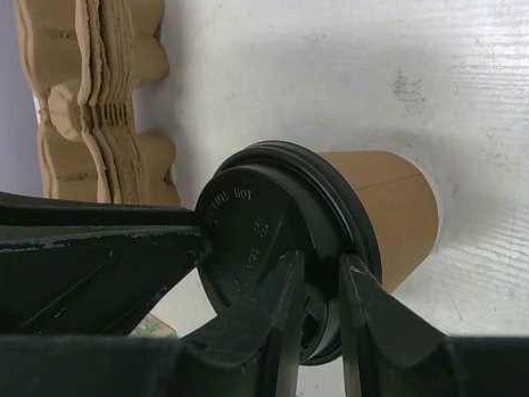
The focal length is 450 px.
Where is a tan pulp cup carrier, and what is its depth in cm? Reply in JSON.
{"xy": [88, 21], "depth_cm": 26.6}
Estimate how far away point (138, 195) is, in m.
0.313
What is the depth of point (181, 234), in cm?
17.4
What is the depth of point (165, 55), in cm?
33.7
